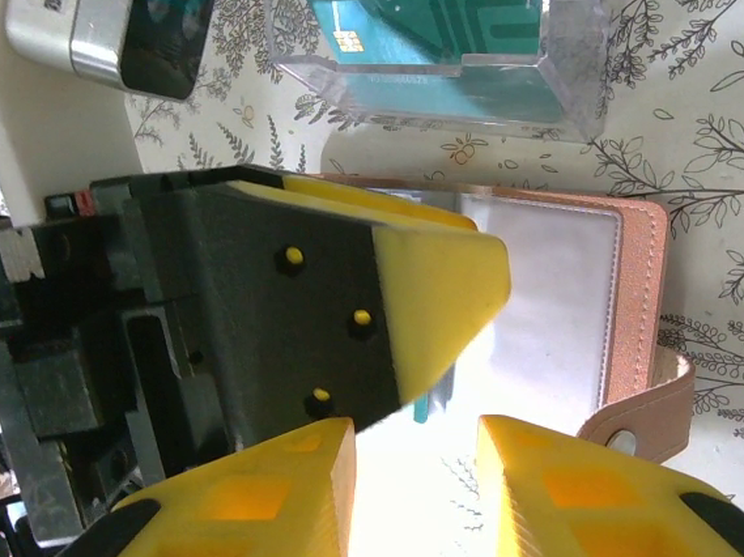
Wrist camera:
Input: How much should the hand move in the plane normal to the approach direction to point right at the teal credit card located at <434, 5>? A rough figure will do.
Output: right 1 cm, up 7 cm
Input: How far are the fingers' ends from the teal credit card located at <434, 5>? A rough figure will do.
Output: about 12 cm
